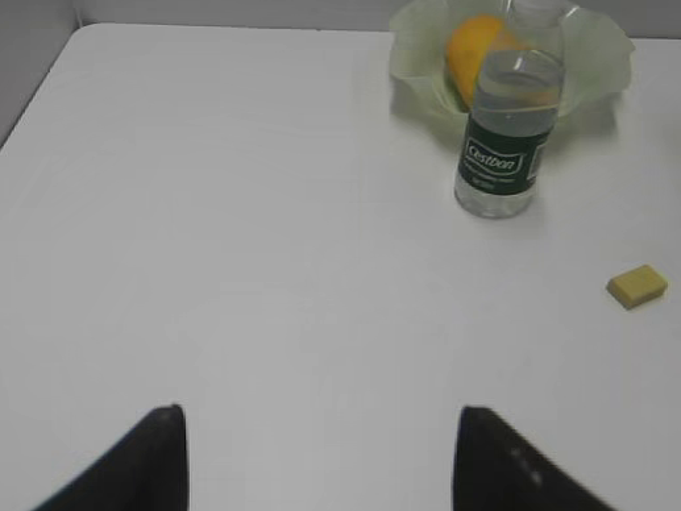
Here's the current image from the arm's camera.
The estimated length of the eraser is 1.4 inches.
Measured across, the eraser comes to 0.9 inches.
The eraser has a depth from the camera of 17.1 inches.
